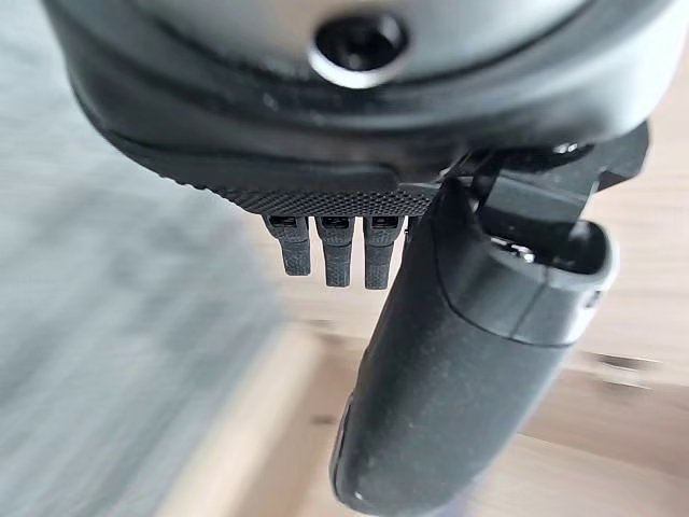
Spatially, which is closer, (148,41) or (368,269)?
(148,41)

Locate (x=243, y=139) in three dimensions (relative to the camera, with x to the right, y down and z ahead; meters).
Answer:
(-0.019, -0.022, 0.054)

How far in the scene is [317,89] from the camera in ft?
0.154

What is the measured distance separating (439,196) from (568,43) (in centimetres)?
2.8

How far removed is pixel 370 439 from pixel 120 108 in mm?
80

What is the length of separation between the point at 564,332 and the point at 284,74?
0.196 ft

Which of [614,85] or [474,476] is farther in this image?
[474,476]

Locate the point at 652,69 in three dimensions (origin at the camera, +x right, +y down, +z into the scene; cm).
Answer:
(3.9, -2.7, 4.2)

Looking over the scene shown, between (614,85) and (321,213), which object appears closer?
(614,85)

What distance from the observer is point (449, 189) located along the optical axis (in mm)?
60

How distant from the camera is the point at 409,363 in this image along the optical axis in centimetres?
6.4

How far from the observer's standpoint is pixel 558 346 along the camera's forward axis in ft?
0.185

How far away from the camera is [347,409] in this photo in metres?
0.086

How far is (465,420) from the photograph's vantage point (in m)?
0.065

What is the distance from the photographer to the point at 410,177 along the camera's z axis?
0.062 metres

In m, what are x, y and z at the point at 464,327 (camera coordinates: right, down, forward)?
(0.018, 0.010, 0.057)

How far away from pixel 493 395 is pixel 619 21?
5.8 centimetres

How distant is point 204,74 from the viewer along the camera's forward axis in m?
0.045

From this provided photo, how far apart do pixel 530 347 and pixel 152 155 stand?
0.076 metres

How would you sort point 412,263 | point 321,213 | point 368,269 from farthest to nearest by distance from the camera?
point 368,269 > point 321,213 > point 412,263

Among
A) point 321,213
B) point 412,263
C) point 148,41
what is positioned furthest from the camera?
point 321,213

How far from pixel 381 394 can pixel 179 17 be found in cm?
7.1

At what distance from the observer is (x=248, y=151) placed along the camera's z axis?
56mm
